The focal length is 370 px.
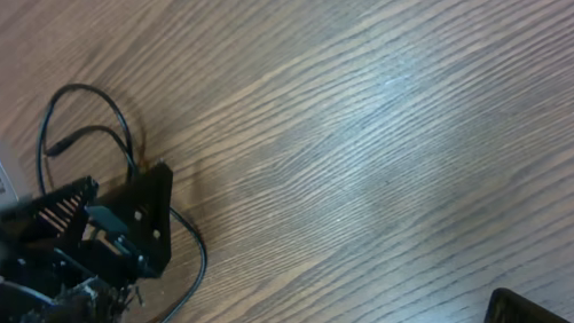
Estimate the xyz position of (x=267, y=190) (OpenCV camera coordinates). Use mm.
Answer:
(-17, 26, 334)

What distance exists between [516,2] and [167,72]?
301mm

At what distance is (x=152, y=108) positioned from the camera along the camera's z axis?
1.217 feet

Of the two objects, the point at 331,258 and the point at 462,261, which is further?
the point at 331,258

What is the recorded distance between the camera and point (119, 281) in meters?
0.255

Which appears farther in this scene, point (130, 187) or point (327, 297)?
point (327, 297)

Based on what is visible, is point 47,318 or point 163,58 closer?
point 47,318

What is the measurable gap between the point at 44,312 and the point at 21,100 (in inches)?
17.36

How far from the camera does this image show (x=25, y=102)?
0.425m

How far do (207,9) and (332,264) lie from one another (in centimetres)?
25.5

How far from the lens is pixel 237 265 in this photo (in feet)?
1.139

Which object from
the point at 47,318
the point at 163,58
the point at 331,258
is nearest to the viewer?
the point at 47,318

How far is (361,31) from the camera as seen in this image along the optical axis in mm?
302

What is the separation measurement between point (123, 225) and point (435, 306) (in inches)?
9.56

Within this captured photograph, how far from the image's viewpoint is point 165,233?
0.931ft

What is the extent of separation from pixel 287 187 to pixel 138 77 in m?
0.187

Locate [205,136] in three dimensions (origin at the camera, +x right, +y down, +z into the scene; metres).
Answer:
(-0.075, -0.023, 0.353)

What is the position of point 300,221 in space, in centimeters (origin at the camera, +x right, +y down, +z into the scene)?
(1.3, 5.3, 32.5)

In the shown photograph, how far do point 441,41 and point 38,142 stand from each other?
0.421 meters

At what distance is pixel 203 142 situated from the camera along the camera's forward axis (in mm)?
354

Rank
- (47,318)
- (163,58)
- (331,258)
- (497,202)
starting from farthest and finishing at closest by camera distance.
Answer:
1. (163,58)
2. (331,258)
3. (497,202)
4. (47,318)

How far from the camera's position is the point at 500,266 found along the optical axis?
0.273 meters

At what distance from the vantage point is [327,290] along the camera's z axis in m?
0.319
